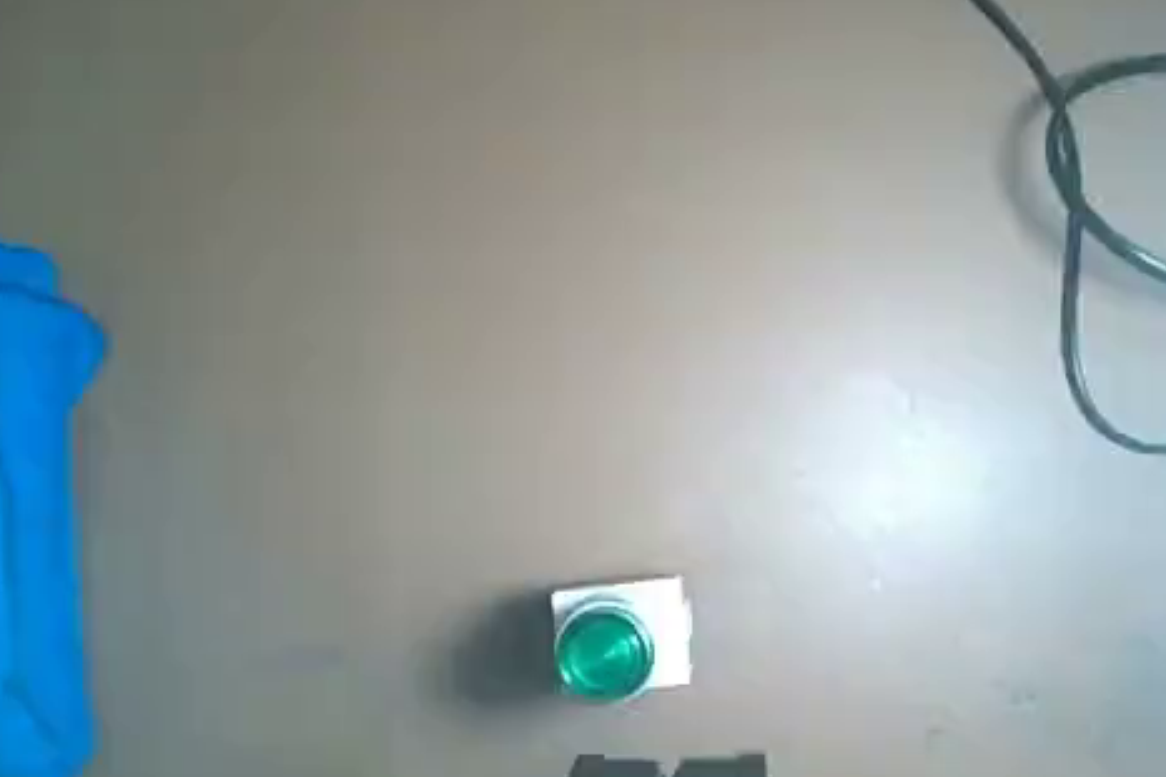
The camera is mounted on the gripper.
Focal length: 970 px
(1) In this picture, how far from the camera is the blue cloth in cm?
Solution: 29.3
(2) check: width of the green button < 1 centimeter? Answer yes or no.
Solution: No
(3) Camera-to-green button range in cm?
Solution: 24.3
